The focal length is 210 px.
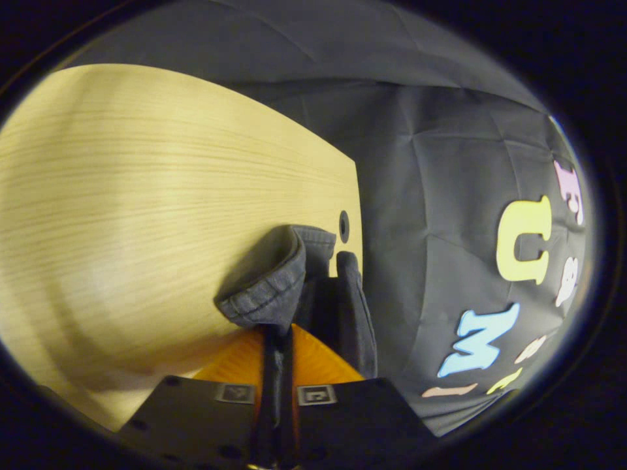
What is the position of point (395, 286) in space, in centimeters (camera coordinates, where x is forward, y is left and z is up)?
(77.8, -33.7, -22.9)

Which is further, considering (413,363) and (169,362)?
(413,363)

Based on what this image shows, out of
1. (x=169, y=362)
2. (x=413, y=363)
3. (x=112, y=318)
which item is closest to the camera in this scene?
(x=112, y=318)

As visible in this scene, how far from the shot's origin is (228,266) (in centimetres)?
13.4

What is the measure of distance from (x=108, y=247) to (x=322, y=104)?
114.1 centimetres

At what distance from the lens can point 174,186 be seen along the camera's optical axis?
94mm

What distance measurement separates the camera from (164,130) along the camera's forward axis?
0.082 m

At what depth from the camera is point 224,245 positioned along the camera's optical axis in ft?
0.428

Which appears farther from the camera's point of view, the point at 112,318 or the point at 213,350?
the point at 213,350

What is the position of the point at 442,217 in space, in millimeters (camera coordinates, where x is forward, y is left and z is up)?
(701, -506, 77)

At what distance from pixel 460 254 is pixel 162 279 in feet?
2.891

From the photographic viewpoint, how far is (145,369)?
0.063 meters

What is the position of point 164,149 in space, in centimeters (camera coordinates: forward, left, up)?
(8.5, 7.9, 5.5)

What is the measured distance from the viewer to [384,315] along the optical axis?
79.7 centimetres

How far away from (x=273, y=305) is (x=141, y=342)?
0.090 meters

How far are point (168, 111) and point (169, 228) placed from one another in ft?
0.271

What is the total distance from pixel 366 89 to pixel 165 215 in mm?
1130

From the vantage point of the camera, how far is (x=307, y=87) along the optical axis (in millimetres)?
838

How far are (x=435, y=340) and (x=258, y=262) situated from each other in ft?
3.098

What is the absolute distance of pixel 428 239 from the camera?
725 mm

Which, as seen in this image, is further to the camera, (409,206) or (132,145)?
(409,206)

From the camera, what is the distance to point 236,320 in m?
0.126

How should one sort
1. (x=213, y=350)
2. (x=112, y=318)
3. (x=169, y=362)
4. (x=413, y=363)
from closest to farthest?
(x=112, y=318) < (x=169, y=362) < (x=213, y=350) < (x=413, y=363)
